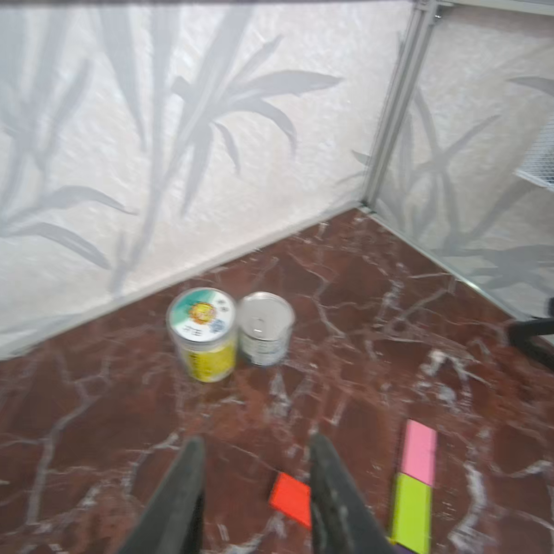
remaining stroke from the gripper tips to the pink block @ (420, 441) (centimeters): 18.0
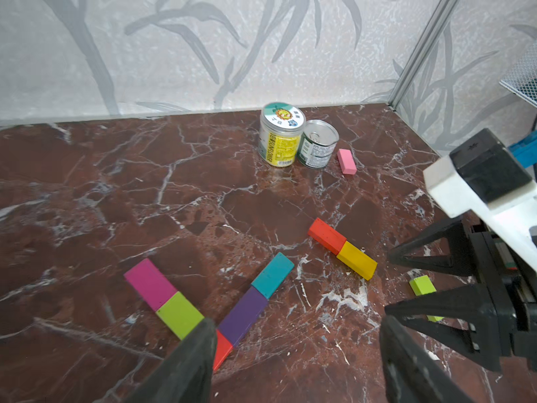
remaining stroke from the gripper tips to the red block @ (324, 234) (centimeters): 24.6
